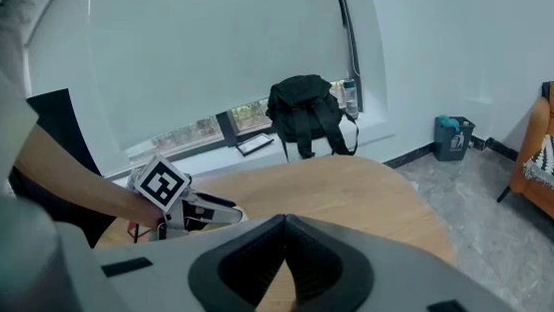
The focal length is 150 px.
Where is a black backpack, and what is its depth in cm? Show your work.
Position in the image: (303, 110)
Edge pixels: (279, 136), (339, 108)
Span in pixels = sqrt((339 - 279)**2 + (136 - 108)**2) = 66 px
Real span ~ 33.2 cm
Distance = focal length * real span / span in pixels = 150 * 33.2 / 66 = 75.5 cm
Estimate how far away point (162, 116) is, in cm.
75.8
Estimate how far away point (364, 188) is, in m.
0.316
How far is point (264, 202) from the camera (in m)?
0.355
